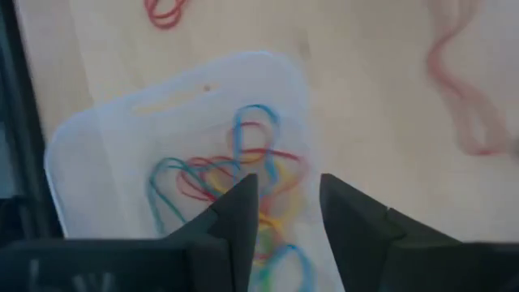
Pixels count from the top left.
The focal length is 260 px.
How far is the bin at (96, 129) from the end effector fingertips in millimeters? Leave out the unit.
181
